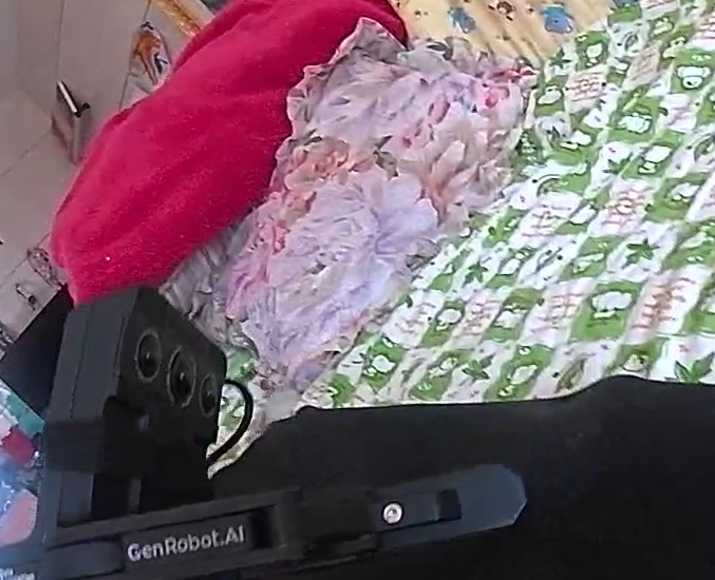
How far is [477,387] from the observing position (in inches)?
15.04

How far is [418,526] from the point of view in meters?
0.18

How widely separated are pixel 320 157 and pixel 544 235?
30.8 cm

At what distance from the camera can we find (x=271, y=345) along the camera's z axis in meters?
0.64

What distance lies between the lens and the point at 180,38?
1.69 meters

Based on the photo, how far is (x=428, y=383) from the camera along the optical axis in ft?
1.41

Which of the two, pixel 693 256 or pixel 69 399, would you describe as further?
pixel 693 256

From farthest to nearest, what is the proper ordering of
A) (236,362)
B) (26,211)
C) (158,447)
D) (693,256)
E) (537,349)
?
(26,211)
(236,362)
(537,349)
(693,256)
(158,447)

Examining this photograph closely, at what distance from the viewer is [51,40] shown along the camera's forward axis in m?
2.27

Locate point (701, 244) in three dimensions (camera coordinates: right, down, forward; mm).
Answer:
(182, -32, 318)

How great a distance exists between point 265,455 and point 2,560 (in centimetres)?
24.6

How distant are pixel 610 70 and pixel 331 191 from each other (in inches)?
11.86

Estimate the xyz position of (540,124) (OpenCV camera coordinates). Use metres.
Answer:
(0.171, -0.169, 0.615)

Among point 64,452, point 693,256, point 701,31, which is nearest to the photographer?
point 64,452

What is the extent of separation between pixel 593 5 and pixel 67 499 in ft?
2.05

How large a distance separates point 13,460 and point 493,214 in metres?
2.78

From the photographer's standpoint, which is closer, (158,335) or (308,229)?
(158,335)

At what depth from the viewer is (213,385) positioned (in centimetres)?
26.9

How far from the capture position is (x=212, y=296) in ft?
2.44

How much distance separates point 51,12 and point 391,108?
2052 millimetres

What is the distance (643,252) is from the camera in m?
0.36

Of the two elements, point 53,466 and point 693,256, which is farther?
point 693,256

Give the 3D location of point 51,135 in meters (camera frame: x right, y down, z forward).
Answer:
(-1.535, -0.838, 2.945)
